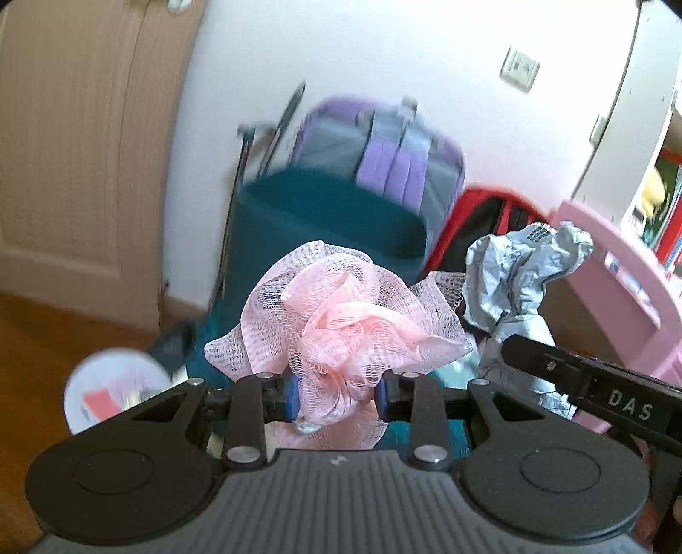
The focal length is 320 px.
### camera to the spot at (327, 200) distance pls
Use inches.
Approx. 19.8 in.

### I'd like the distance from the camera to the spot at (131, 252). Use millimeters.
Approx. 730 mm.

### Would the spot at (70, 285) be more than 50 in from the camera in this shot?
No.

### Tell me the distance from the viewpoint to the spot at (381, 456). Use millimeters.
Approx. 60 mm.

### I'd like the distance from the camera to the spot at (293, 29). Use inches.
Approx. 20.8 in.

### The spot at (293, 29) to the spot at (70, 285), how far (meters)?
Approx. 0.959 m.

